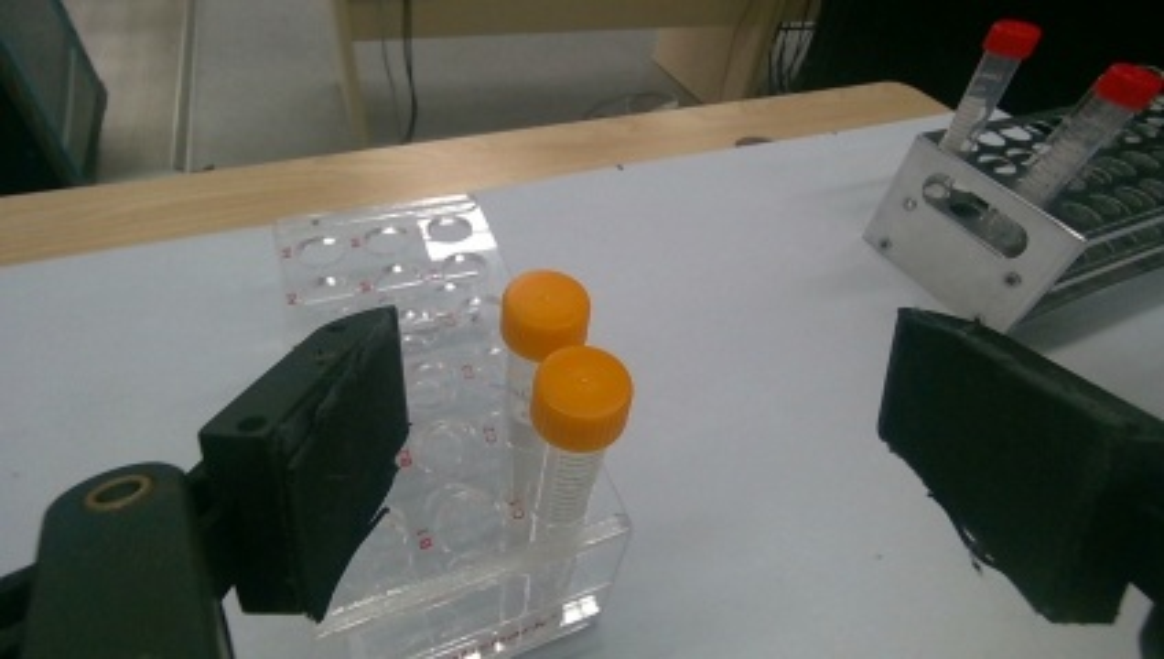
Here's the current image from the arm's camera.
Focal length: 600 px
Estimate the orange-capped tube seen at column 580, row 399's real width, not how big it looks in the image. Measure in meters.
0.020 meters wide.
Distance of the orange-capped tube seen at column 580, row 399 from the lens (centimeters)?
The orange-capped tube seen at column 580, row 399 sits about 12.0 centimeters away.
